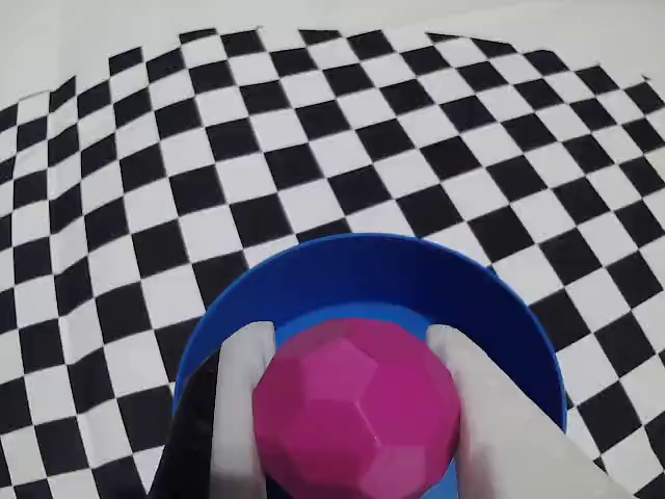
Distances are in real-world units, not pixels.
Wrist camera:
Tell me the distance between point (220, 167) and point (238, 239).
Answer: 3.5 centimeters.
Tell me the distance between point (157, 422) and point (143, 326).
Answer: 3.5 centimeters.
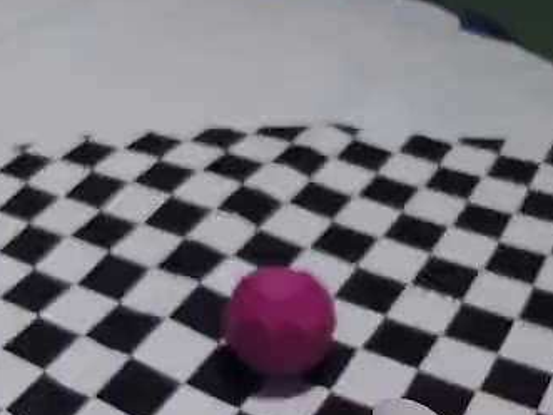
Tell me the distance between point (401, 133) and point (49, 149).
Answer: 15.5 centimeters.
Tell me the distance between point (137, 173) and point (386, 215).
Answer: 10.3 centimeters.
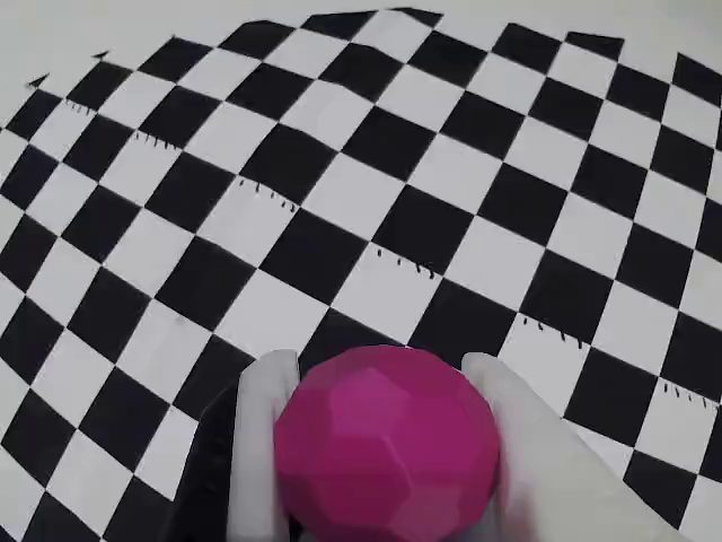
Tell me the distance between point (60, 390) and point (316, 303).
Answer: 7.2 centimeters.
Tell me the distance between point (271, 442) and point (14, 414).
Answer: 9.4 centimeters.
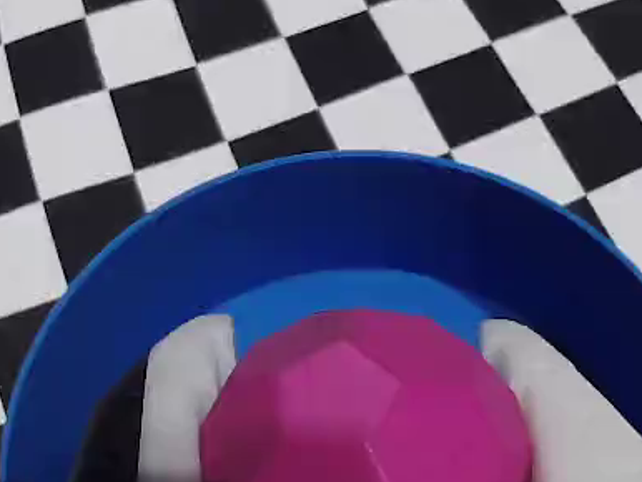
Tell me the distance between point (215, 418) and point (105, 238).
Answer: 9.1 centimeters.
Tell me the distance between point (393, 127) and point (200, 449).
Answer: 10.7 centimeters.
